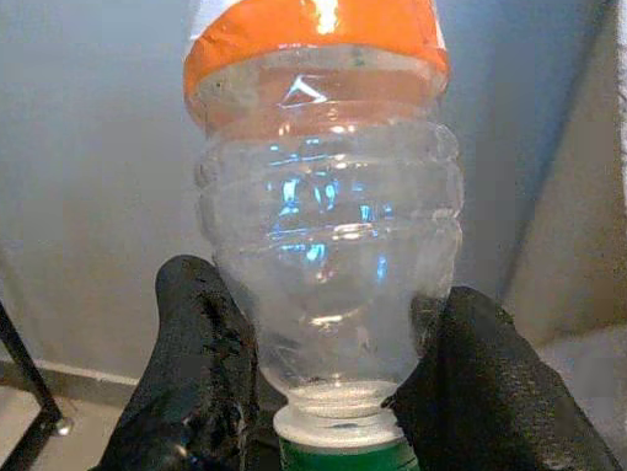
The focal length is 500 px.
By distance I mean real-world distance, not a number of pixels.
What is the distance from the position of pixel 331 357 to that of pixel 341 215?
0.02 metres

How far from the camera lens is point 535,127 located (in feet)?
1.67

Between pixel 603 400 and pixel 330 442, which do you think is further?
pixel 603 400

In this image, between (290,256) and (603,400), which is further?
(603,400)

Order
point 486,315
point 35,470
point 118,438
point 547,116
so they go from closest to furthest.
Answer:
point 118,438 → point 486,315 → point 547,116 → point 35,470

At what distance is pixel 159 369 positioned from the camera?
6.6 cm

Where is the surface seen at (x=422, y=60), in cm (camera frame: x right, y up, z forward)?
(1.7, 2.7, 8.0)

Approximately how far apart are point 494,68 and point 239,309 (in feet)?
1.56

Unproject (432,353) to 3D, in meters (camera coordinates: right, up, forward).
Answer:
(0.020, -0.020, 0.083)

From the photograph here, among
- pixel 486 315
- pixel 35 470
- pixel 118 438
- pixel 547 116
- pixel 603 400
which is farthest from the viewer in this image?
pixel 35 470

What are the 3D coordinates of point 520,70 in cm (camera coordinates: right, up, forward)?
(19.5, 15.5, 48.3)

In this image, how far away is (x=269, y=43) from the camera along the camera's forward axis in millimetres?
72

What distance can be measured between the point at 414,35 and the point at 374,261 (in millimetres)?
35

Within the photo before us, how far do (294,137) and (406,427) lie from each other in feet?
0.16

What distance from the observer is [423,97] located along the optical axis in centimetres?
8.3

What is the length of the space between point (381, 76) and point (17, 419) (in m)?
1.02

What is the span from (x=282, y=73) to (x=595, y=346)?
0.35 meters

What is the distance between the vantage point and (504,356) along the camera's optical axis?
7.0cm

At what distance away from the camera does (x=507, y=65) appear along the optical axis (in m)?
0.48

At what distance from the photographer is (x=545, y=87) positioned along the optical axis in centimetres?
48.6

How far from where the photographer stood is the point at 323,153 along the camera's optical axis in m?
0.07

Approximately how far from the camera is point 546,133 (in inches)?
20.07

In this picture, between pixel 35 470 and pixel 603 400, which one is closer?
pixel 603 400
